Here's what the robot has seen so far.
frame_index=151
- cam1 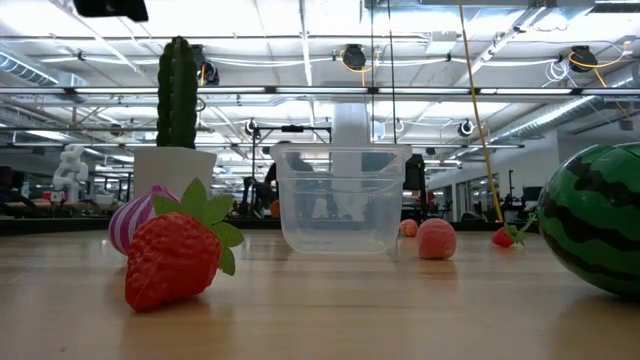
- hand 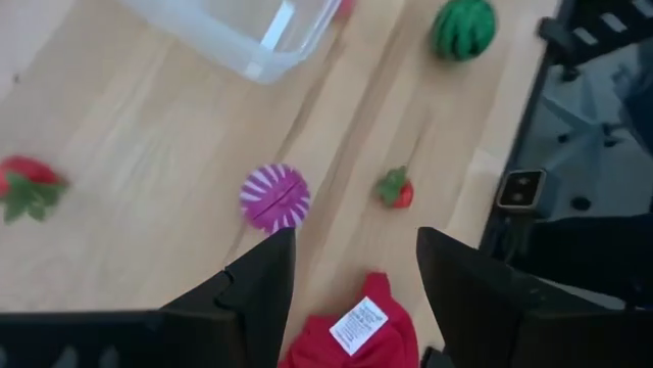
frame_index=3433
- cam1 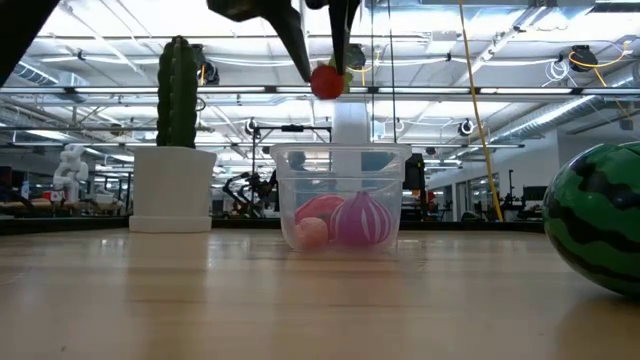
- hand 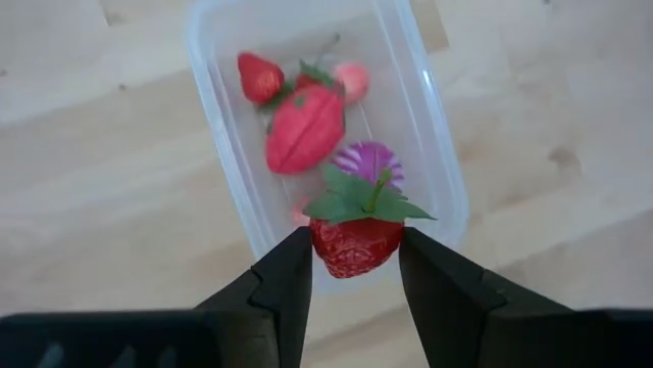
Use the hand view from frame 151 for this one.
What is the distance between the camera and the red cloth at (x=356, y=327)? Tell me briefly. About 25.9 cm.
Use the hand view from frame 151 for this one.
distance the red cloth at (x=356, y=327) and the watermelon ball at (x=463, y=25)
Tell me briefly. approx 28.5 cm
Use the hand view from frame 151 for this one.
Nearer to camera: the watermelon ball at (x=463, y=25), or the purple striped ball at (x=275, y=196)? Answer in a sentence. The purple striped ball is closer to the camera.
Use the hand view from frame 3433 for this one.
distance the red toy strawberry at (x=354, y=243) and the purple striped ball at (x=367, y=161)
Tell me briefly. About 12.9 cm, straight-line.
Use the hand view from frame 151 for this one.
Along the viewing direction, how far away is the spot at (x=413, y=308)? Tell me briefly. Maybe 32.1 cm.
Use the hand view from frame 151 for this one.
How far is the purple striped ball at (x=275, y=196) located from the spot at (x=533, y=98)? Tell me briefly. Roughly 33.9 cm.
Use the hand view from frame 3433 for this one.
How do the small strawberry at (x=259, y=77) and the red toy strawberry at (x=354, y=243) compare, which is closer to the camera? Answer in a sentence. The red toy strawberry sits closer.
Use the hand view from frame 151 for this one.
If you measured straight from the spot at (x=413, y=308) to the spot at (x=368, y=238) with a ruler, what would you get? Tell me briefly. Close to 8.3 cm.
